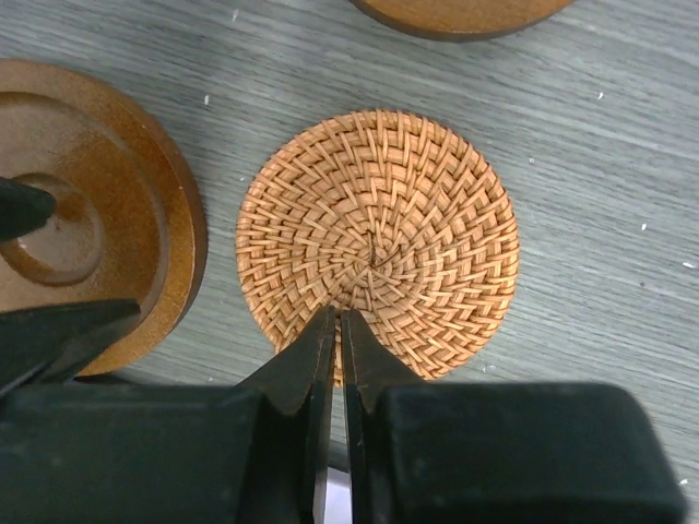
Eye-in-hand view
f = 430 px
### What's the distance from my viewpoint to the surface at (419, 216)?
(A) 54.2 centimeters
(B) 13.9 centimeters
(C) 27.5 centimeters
B

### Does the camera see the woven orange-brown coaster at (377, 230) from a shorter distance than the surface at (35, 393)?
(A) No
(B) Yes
A

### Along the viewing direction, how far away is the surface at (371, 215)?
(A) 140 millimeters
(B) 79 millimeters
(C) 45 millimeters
A

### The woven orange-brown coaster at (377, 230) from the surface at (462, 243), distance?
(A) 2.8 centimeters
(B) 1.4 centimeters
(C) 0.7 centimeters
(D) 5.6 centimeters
A

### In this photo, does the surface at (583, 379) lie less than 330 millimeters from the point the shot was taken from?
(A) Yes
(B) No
A

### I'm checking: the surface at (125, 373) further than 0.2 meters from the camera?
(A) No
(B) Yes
A

